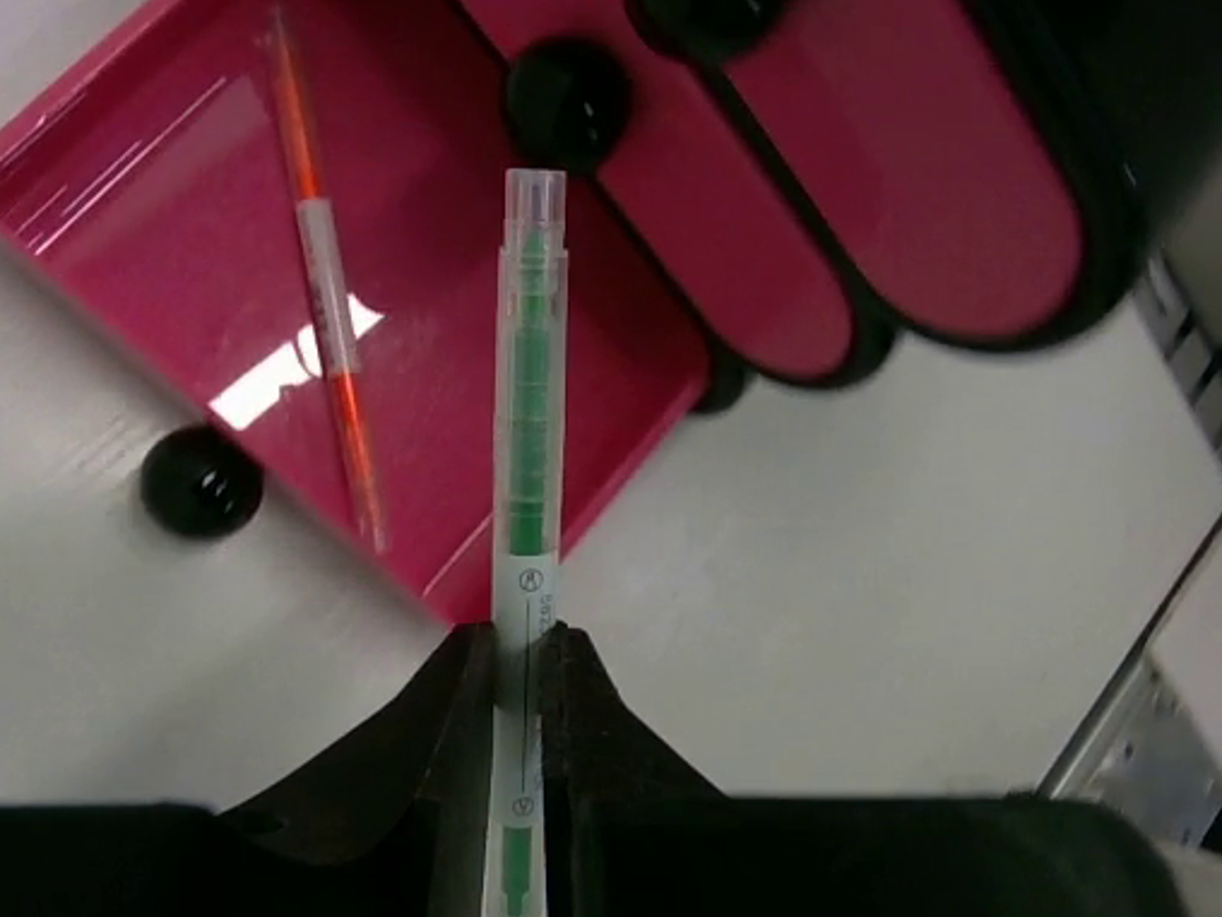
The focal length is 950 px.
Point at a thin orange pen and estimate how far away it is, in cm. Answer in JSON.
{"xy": [316, 220], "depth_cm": 26.4}
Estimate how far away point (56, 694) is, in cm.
24.6
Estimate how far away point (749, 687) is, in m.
0.343
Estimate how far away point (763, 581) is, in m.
0.346
